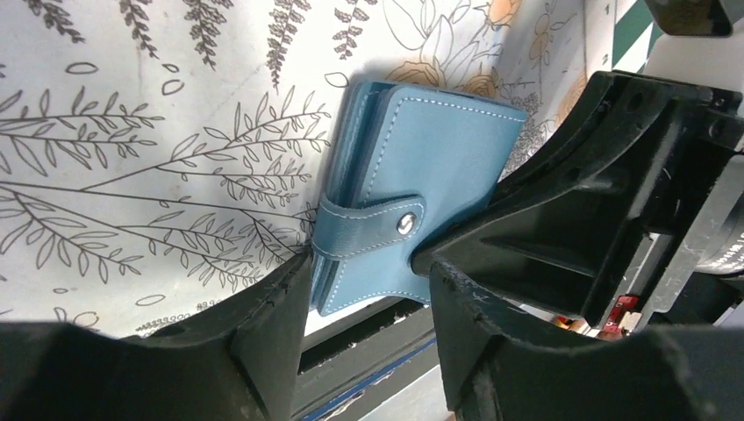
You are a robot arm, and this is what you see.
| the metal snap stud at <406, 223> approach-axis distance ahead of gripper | 1.5 cm |
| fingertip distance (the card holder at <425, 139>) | 5.2 cm |
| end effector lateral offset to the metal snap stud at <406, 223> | 1.6 cm right |
